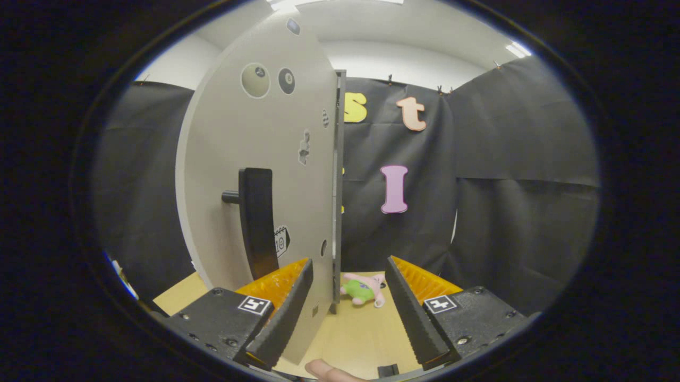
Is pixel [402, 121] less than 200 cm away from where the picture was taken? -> yes
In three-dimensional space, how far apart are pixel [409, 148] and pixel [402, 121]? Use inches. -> around 9.1 in
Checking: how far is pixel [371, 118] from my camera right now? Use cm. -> around 104.0 cm
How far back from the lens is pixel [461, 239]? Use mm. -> around 973 mm
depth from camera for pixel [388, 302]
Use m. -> around 0.605 m
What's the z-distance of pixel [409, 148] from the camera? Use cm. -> around 105.4 cm
